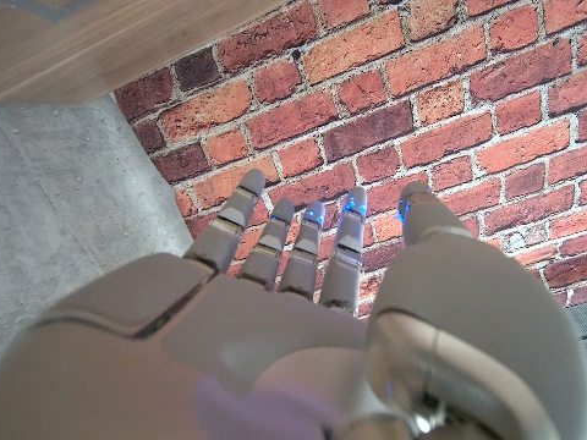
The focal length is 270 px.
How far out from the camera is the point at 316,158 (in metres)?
0.58

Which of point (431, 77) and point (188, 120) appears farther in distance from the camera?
point (188, 120)

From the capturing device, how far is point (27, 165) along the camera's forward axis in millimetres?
483

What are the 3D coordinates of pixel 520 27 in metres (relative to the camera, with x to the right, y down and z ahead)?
(0.407, -0.319, 0.459)

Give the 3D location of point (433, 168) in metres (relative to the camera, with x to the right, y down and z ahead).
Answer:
(0.300, -0.102, 0.556)

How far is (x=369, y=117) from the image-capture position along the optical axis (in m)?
0.54

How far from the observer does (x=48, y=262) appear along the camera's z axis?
46.1 centimetres

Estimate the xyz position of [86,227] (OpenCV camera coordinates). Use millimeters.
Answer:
(-375, 14, 537)

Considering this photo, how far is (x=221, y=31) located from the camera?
1.665ft

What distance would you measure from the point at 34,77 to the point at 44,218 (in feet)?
0.63

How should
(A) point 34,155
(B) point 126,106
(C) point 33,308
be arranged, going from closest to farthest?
1. (C) point 33,308
2. (A) point 34,155
3. (B) point 126,106

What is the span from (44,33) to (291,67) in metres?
0.34

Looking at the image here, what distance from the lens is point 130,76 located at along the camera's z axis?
0.55 m

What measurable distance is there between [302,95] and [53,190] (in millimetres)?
463

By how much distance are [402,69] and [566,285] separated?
0.64 m

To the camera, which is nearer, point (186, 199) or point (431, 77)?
point (431, 77)

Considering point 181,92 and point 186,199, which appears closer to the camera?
point 181,92

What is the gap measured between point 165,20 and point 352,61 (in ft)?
1.01

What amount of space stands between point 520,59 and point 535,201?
0.914ft

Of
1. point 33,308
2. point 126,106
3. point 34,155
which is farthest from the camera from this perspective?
point 126,106

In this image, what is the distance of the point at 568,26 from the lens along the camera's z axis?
45.0 centimetres

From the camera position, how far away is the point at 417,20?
0.48 metres

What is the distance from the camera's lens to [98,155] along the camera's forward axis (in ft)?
2.01
